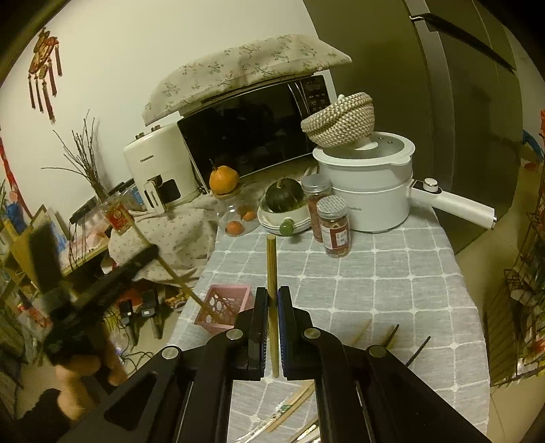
The distance between the camera and the spot at (273, 134) comes out to 21.7 inches.
The spot at (161, 162) is at a depth of 22.9 inches.
Seen from the camera, the spot at (324, 132) lies at a depth of 15.0 inches.
The spot at (236, 357) has a depth from the camera of 2.8 inches.
The spot at (161, 162) and the spot at (236, 357) are 27.0 inches apart.
The camera is separated from the spot at (409, 296) by 11.8 inches.
distance from the spot at (174, 211) to the spot at (324, 132) is roughly 21.3 inches
